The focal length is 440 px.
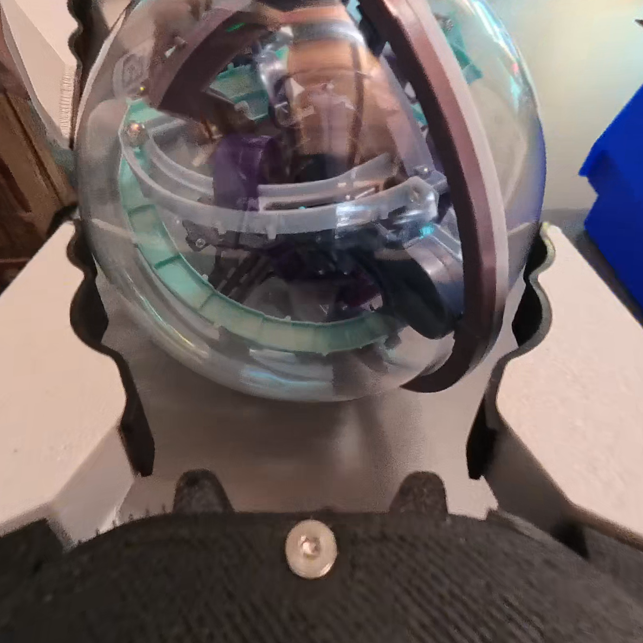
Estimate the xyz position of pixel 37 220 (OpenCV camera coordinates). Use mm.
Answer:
(-551, -207, 807)

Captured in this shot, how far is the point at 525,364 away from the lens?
0.081 meters

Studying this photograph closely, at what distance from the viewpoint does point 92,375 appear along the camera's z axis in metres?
0.076

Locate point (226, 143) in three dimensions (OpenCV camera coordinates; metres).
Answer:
(-0.022, -0.042, 0.092)

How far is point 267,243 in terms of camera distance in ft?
0.315

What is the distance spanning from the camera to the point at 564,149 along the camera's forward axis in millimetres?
326

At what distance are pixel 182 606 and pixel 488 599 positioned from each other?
3.2 centimetres

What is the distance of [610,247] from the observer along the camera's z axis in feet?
0.839

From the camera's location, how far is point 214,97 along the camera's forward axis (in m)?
0.092

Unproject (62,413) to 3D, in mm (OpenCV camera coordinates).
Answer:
(-41, 13, 71)

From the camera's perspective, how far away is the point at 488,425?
75mm

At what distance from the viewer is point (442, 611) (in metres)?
0.052

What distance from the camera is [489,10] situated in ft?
0.330
